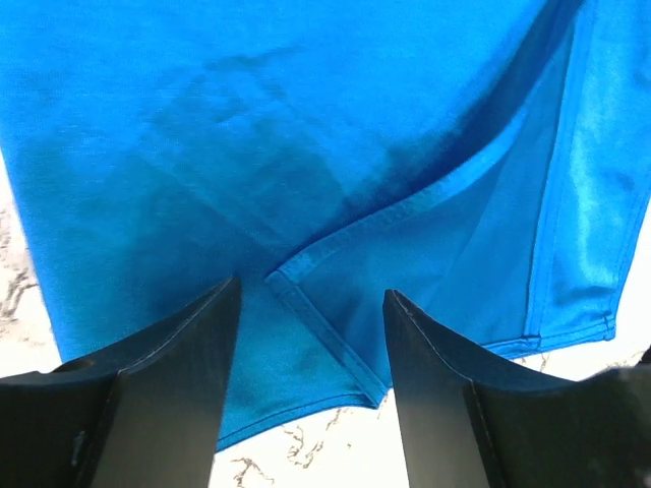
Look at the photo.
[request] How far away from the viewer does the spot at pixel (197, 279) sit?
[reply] 0.146m
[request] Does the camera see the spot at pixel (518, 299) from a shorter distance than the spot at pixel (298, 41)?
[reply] nope
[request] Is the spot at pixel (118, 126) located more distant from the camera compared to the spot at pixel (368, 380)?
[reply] nope
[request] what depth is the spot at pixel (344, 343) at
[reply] 0.172m
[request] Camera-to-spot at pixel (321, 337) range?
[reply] 0.168m
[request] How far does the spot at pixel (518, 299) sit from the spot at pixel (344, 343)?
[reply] 0.094m
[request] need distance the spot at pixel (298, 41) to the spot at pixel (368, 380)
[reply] 0.141m
